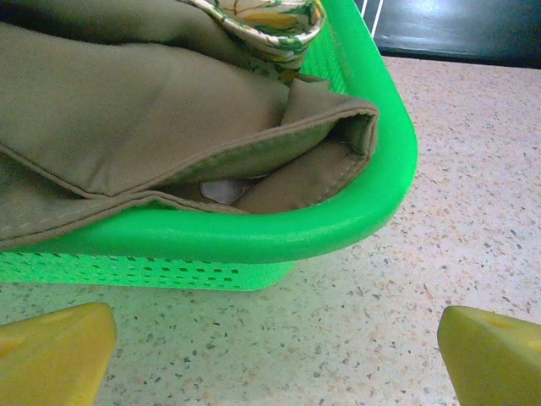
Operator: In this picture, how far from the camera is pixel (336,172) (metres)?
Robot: 0.112 m or so.
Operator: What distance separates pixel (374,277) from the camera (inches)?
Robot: Estimated at 7.6 in.
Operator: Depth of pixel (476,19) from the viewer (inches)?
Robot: Close to 15.4 in.
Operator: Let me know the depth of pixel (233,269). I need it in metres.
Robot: Roughly 0.140 m.
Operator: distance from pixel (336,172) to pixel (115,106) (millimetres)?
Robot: 71 mm
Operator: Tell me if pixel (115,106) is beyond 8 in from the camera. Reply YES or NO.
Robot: NO.
